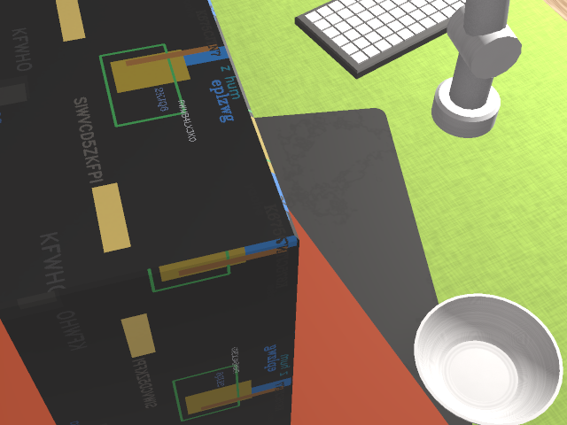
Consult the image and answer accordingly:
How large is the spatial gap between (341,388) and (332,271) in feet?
0.250

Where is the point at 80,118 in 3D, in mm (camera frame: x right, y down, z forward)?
(-43, -20, 172)

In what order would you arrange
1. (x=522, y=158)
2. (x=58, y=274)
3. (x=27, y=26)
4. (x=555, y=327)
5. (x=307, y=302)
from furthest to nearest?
(x=522, y=158) > (x=555, y=327) > (x=307, y=302) > (x=27, y=26) > (x=58, y=274)

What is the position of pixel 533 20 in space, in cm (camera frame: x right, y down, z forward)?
(33.4, -25.6, 108.7)

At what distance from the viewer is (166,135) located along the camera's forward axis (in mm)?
169

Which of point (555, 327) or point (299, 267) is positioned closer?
point (299, 267)

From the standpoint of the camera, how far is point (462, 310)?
782mm

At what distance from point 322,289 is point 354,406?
7.6 centimetres

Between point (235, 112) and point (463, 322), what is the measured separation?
65.2 centimetres

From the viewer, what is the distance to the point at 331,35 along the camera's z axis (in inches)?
40.85

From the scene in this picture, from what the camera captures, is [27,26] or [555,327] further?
[555,327]

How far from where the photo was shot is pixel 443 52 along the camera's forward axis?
1046mm

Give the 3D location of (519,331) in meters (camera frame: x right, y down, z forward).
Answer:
(0.225, 0.114, 0.775)

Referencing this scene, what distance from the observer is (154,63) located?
183 millimetres

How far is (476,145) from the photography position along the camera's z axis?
0.949 metres

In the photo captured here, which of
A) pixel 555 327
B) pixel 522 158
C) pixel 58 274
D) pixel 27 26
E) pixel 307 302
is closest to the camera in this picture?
pixel 58 274

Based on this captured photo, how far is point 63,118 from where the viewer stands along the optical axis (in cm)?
17.2

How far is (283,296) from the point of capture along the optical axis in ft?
0.555

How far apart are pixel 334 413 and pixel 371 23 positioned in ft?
2.350

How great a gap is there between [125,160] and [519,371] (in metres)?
0.673

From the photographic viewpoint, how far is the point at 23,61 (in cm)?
18.3

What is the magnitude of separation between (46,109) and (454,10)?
3.184 feet

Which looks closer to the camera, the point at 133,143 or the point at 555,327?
the point at 133,143
